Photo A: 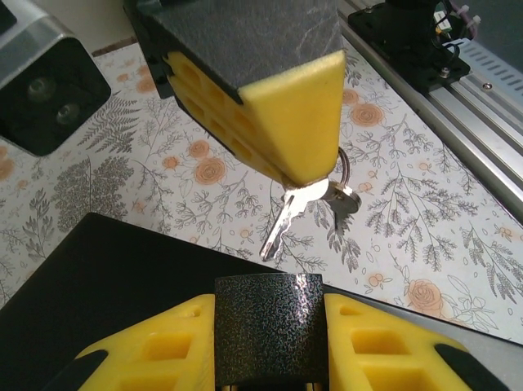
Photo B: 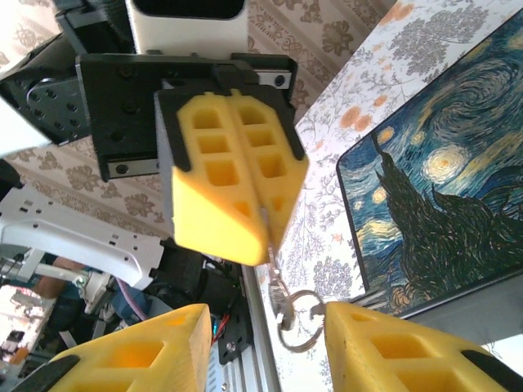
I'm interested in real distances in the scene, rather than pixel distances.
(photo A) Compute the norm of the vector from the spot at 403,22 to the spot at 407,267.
31.1 cm
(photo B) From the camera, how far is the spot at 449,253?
19.0 cm
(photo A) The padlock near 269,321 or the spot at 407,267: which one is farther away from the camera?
the spot at 407,267
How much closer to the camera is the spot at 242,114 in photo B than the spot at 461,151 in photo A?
21.7 cm
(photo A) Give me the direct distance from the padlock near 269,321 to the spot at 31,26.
11.1 cm
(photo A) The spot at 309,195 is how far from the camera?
10.7 cm
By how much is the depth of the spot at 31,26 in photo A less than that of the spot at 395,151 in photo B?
17.2 cm
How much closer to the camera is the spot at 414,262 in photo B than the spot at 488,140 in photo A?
13.7 cm
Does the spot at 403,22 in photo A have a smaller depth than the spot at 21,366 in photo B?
yes
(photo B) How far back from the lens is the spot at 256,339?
43.0 cm
